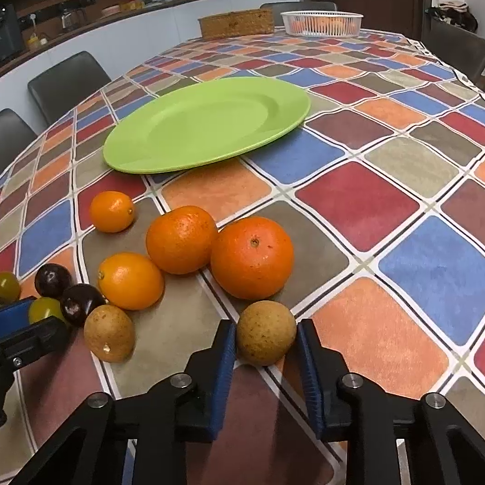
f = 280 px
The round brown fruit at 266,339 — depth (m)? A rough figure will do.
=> about 0.11 m
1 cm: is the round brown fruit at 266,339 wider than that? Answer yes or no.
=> yes
